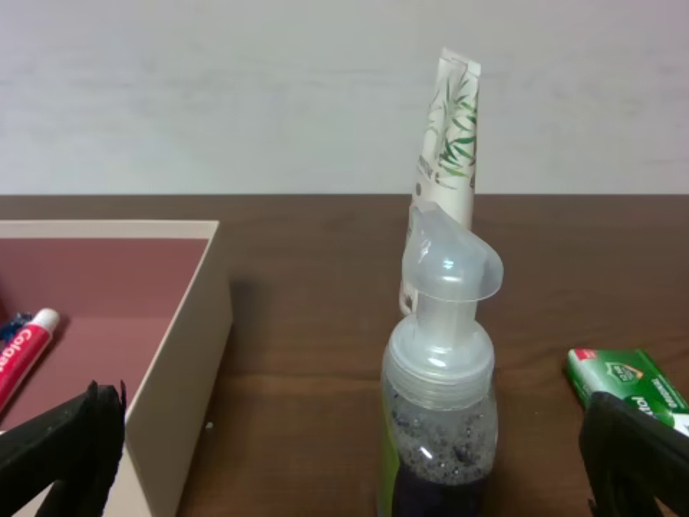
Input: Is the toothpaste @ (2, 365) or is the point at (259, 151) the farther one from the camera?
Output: the point at (259, 151)
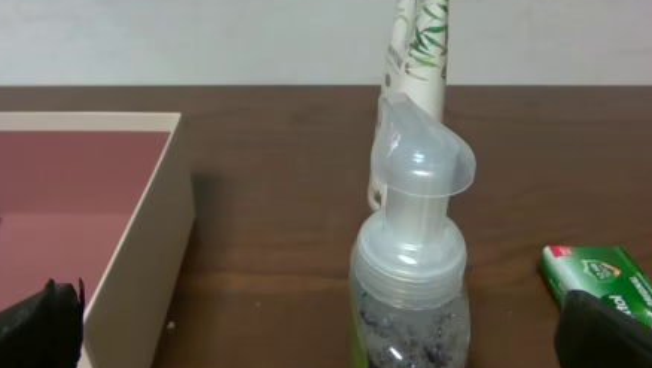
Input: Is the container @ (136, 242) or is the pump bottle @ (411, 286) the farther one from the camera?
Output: the container
